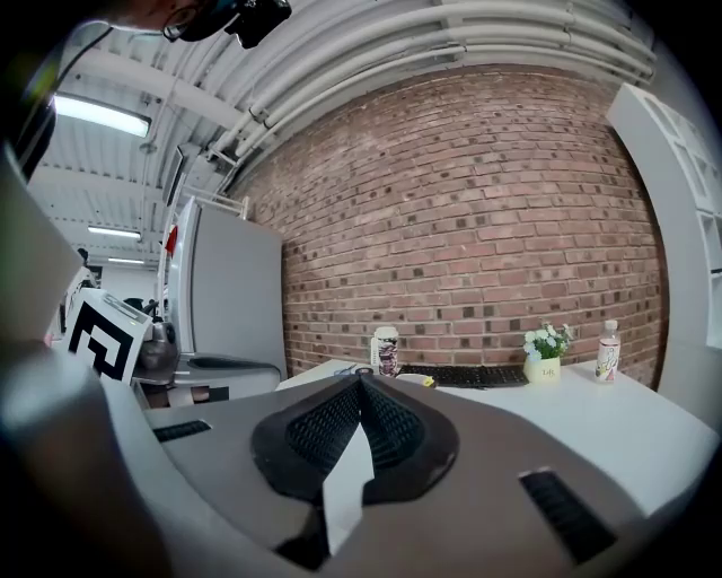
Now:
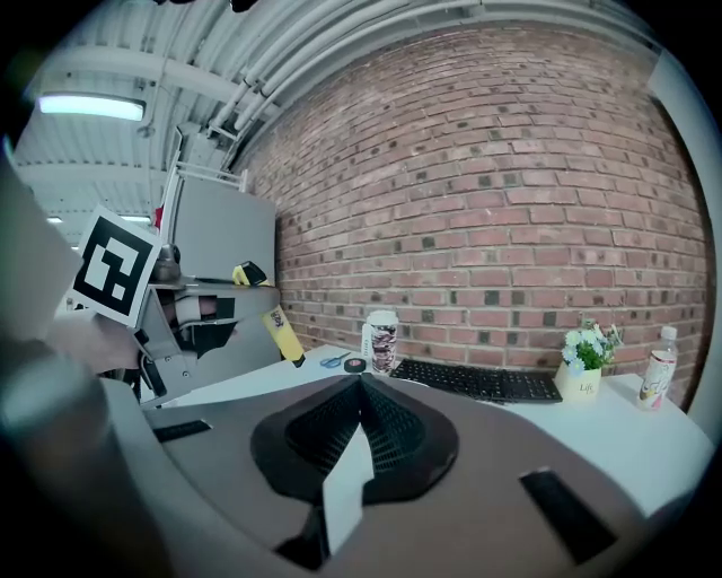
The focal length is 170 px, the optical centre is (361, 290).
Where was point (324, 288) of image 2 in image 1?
[330, 310]
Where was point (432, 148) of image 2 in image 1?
[420, 195]
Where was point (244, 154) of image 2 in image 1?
[241, 179]
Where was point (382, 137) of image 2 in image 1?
[379, 182]
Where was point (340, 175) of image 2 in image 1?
[342, 213]
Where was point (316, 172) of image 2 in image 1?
[320, 207]
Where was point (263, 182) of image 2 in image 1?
[264, 210]
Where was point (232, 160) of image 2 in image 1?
[229, 184]
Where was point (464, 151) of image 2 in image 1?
[445, 198]
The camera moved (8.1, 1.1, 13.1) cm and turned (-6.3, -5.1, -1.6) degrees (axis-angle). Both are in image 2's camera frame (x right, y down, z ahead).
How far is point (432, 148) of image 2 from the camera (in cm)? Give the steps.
Match in image 1: (420, 195)
Lens distortion: too large to triangulate
Depth ~ 45.4 cm
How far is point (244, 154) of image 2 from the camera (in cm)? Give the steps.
Match in image 1: (241, 179)
Lens distortion: too large to triangulate
Depth ~ 134.7 cm
